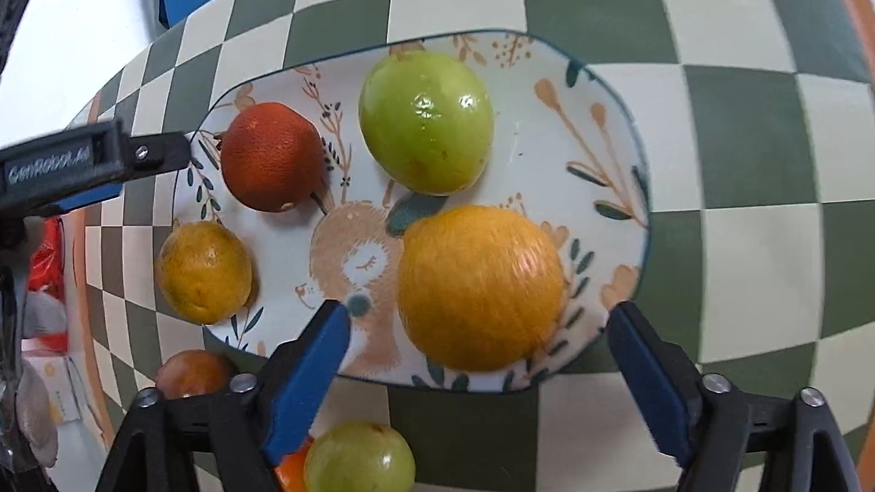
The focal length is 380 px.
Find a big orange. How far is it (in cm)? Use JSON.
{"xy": [481, 287], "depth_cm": 11.2}
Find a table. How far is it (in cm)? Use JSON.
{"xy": [754, 107], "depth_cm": 15.4}
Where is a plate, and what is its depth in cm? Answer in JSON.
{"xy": [608, 132], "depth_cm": 14.7}
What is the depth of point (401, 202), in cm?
18.0
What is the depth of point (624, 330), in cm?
9.9
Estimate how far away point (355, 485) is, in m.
0.129
